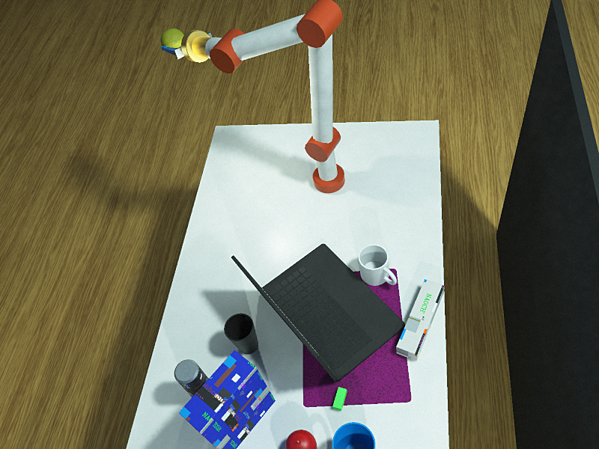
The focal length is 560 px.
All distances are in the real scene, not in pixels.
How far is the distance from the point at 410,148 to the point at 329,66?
0.485m

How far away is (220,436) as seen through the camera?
3.638ft

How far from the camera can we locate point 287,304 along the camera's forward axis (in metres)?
1.369

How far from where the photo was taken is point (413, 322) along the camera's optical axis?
1267 mm

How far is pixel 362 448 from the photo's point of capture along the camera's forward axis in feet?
3.809

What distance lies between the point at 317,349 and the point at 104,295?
1.245 metres

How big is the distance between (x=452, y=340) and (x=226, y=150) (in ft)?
3.230

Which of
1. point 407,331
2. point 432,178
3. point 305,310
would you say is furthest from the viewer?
point 432,178

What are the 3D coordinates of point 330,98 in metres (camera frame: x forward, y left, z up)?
(1.305, -0.072, 0.292)

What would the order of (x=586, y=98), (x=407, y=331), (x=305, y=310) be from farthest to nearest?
(x=586, y=98) → (x=305, y=310) → (x=407, y=331)

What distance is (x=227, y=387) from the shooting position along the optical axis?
42.17 inches

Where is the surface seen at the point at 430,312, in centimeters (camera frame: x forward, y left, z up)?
(127.4, -29.7, -19.9)

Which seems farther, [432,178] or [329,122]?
[432,178]

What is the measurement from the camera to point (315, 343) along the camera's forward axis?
1300mm

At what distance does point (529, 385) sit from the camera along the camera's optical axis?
1.516 m

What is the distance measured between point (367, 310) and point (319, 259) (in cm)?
18.9

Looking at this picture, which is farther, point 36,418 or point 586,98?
point 586,98

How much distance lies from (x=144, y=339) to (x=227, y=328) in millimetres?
935

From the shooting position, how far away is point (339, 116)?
261.2 centimetres

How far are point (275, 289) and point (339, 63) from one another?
174.7 cm

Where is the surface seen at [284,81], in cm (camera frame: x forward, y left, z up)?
(281.4, 7.7, 71.6)

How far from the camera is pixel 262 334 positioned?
4.421 ft
